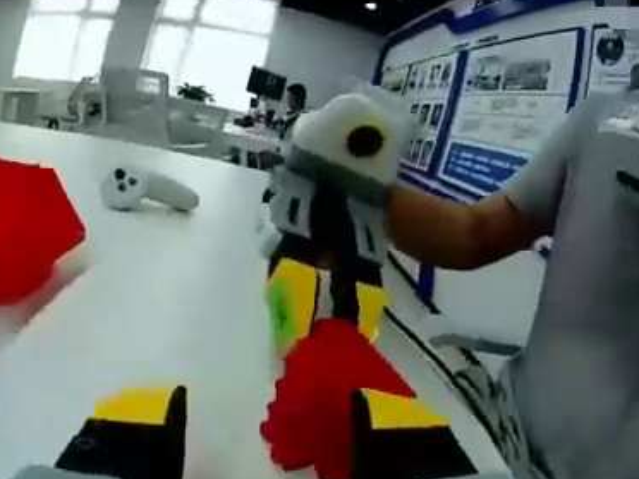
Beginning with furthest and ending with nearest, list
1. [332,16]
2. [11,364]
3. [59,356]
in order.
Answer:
[332,16] → [59,356] → [11,364]

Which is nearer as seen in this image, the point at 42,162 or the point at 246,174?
the point at 42,162

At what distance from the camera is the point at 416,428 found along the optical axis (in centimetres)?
8.8

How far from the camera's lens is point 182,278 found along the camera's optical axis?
0.302m

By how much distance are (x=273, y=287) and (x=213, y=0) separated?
16.733 feet

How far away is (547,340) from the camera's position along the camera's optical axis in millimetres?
303

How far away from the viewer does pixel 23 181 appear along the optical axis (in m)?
0.224

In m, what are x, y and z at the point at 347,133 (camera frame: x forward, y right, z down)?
(0.223, 0.019, -0.067)

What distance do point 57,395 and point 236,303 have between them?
0.171 m

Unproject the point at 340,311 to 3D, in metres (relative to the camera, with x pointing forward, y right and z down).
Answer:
(0.204, 0.013, 0.041)

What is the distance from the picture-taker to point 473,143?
2137mm

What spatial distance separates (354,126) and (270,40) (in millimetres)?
4831

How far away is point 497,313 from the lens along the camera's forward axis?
5.610ft

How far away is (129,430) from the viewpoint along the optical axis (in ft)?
0.235

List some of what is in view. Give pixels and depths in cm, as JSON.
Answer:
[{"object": "white worktop", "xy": [181, 299], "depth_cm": 27.1}]

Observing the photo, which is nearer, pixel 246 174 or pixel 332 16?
pixel 246 174

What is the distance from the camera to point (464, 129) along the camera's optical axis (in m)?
2.253

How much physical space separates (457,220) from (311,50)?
15.501ft
